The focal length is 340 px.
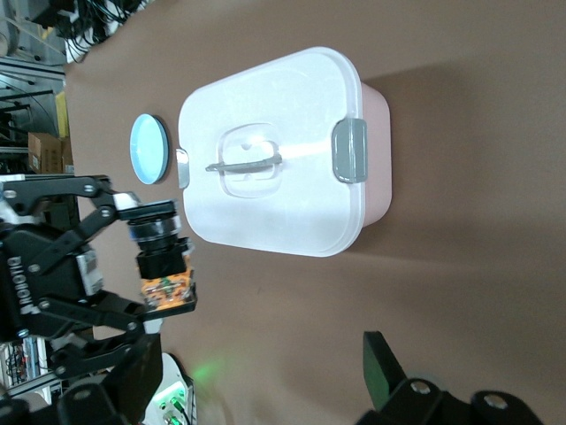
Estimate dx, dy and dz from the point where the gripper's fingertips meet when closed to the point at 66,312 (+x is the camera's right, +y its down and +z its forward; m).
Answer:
(-0.131, 0.004, 0.057)

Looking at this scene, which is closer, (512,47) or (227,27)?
(512,47)

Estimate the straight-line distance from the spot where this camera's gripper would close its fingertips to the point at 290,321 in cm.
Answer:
51.3

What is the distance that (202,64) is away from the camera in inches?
29.42

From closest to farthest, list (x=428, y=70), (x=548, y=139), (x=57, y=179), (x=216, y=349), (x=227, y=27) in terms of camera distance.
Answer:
(x=57, y=179), (x=548, y=139), (x=428, y=70), (x=227, y=27), (x=216, y=349)

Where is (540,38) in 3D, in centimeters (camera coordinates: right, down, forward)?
(27.3, -18.7, 36.3)

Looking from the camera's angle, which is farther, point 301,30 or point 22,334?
point 301,30

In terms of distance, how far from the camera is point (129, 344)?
9.33 inches

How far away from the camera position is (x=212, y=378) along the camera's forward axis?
860mm

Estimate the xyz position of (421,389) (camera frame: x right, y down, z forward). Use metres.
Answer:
(0.041, 0.053, 0.102)

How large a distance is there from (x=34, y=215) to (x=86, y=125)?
1.21 metres

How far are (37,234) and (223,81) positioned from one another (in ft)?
1.09

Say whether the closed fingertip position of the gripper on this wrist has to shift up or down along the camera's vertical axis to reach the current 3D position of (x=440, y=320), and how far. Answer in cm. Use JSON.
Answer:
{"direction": "down", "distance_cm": 8.7}

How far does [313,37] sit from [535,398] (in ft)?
1.91

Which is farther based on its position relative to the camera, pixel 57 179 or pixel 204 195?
pixel 204 195

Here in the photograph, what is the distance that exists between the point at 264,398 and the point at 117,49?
1034 mm

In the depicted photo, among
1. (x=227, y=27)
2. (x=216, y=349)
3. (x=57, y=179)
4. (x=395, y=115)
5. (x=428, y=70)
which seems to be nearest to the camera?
(x=57, y=179)

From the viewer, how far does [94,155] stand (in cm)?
121.5

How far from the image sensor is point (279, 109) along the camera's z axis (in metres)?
0.41

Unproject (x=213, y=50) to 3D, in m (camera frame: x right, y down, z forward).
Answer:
(-0.151, -0.346, 0.719)

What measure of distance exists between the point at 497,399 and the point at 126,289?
1.22 m

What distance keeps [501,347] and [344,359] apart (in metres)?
0.25

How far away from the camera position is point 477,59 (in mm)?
404

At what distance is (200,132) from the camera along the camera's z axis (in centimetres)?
52.2

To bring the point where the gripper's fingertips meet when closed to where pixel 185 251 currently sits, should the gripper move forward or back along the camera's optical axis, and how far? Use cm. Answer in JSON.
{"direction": "forward", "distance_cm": 6.6}

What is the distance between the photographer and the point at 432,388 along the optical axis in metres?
0.10

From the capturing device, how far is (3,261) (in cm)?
21.4
